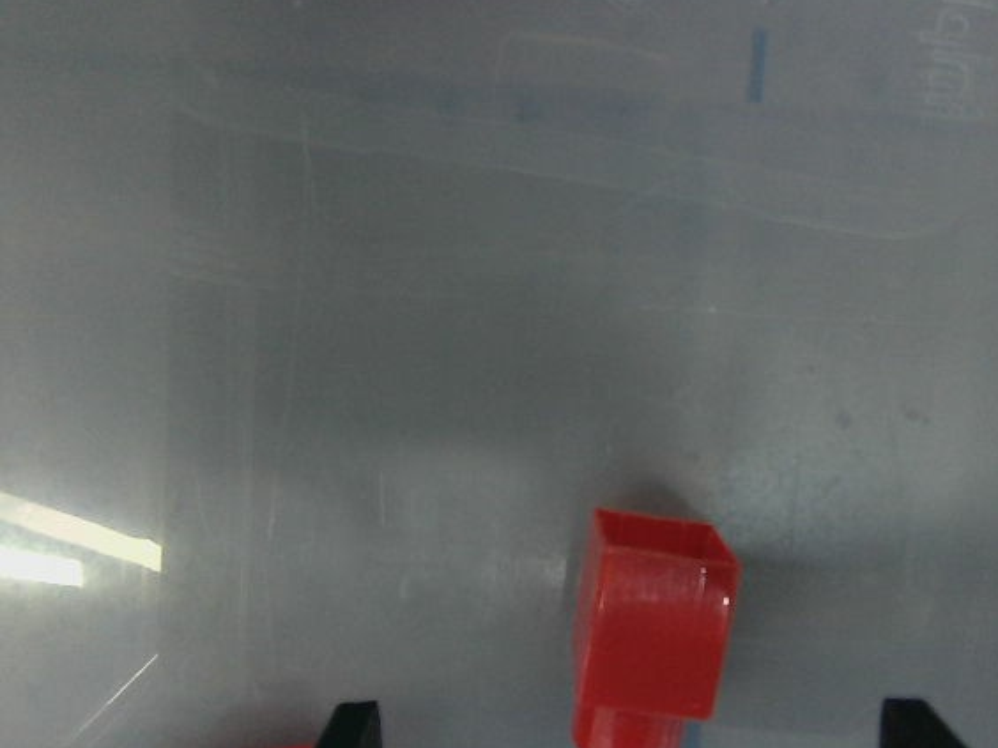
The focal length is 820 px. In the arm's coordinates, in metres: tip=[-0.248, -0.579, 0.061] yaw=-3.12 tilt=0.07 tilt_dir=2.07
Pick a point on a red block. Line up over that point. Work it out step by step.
Red block: at (659, 573)
Spot straight below the gripper: (622, 657)
Offset right in the picture ~ 0.007 m
Offset up in the picture ~ 0.020 m
Picture right, in the arm's axes = (cos(yaw), sin(yaw)) = (cos(-3.12), sin(-3.12)) = (-1.000, -0.022)
Picture up, in the arm's axes = (-sin(yaw), cos(yaw)) = (0.022, -1.000)
Move = offset right * picture right + offset up * picture up = 0.007 * (-1.000, -0.022) + 0.020 * (0.022, -1.000) = (-0.007, -0.020) m
Goal = tip + move = (-0.248, -0.579) + (-0.007, -0.020) = (-0.255, -0.599) m
Length of the move = sqrt((-0.007)**2 + (-0.020)**2) = 0.021 m
Lined up to begin with (within 0.02 m)? 0.021 >= 0.02, so no
